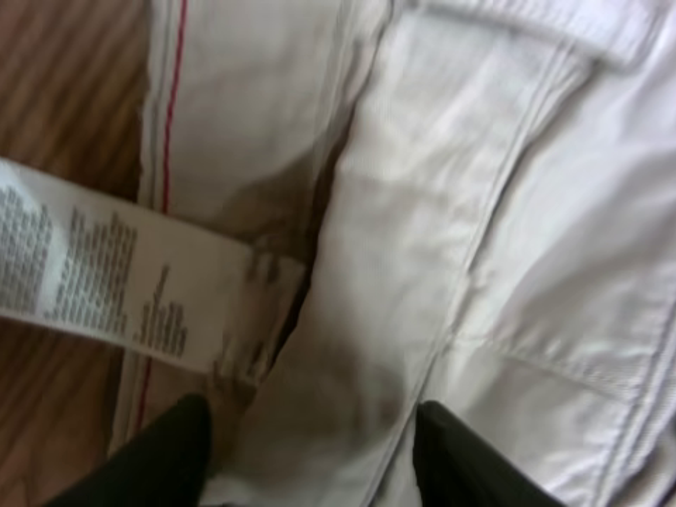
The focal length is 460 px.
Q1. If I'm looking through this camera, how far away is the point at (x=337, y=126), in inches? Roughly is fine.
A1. around 4 inches

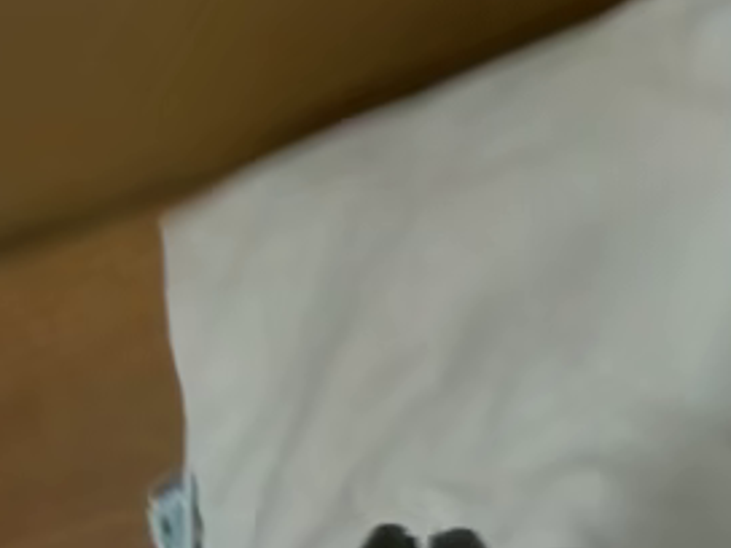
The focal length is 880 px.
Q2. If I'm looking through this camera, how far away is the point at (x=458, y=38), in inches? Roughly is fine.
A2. around 14 inches

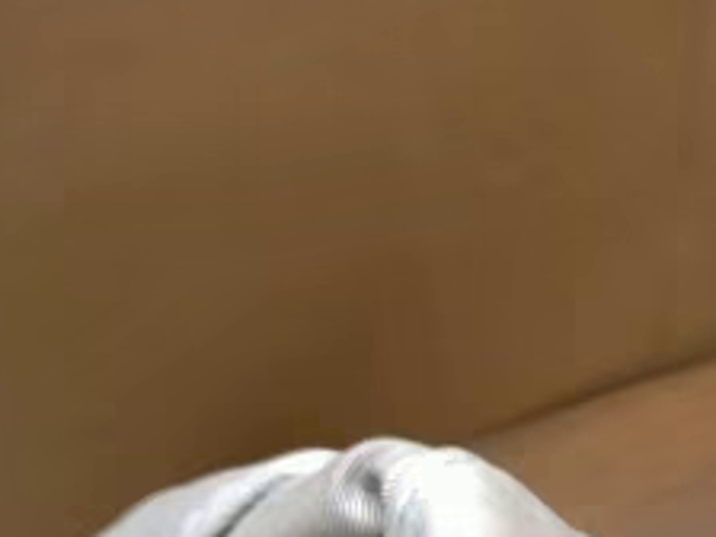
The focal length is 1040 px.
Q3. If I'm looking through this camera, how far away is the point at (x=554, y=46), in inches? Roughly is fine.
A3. around 17 inches

